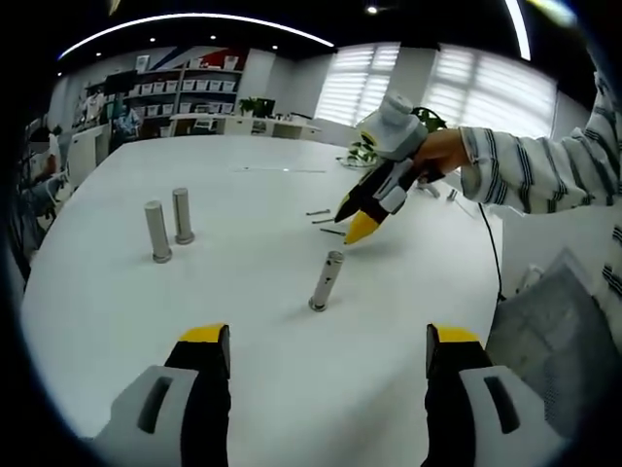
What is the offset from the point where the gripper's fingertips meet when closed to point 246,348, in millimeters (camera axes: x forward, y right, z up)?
(20, -65, -29)

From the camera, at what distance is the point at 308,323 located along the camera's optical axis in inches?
6.85

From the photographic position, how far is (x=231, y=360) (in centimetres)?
12.3

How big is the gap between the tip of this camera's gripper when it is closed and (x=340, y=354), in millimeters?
57

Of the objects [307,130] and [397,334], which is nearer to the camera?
[397,334]

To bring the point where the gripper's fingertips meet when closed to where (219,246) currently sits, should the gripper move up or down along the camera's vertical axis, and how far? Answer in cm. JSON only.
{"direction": "up", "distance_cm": 4.7}

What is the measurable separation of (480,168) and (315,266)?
0.25 metres

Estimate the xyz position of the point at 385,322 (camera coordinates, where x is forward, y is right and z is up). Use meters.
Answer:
(0.195, 0.063, -0.089)

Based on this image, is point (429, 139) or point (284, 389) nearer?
point (284, 389)

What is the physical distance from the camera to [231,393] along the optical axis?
0.332ft

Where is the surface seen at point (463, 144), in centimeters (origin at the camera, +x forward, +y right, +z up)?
(20.2, 17.9, 12.0)

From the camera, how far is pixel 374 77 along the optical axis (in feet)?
8.38

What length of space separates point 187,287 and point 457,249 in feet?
1.68

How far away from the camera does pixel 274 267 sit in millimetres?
223

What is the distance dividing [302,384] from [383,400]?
0.07 m

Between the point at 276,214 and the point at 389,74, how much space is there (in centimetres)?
339.3

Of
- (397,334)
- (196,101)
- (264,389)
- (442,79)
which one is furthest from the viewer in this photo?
(196,101)

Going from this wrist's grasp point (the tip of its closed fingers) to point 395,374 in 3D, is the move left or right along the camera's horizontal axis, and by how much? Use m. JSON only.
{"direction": "right", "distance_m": 0.059}

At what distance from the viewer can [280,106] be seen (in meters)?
4.58

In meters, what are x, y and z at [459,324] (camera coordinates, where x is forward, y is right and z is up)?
(0.212, 0.178, -0.115)

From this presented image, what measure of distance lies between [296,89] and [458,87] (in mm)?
3898

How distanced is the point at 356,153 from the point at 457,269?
0.60 metres

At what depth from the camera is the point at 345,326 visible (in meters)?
0.18

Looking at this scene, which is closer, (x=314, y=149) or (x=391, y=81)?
(x=314, y=149)

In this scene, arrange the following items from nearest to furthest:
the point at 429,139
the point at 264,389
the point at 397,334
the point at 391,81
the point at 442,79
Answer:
the point at 264,389, the point at 397,334, the point at 429,139, the point at 442,79, the point at 391,81

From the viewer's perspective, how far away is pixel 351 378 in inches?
5.35

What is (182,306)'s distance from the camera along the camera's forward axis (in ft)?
0.47
